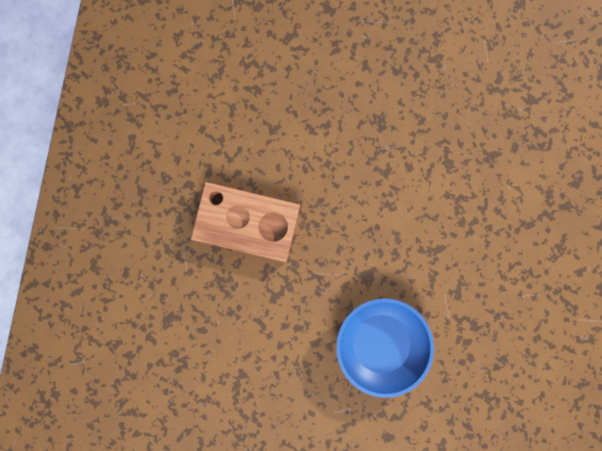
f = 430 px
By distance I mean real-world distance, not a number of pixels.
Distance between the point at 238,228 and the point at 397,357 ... 213 millimetres
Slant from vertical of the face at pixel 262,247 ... 90 deg
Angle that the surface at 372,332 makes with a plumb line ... 90 deg
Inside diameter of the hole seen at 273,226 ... 31 millimetres
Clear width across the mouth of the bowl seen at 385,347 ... 90 millimetres
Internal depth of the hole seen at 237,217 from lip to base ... 6 millimetres
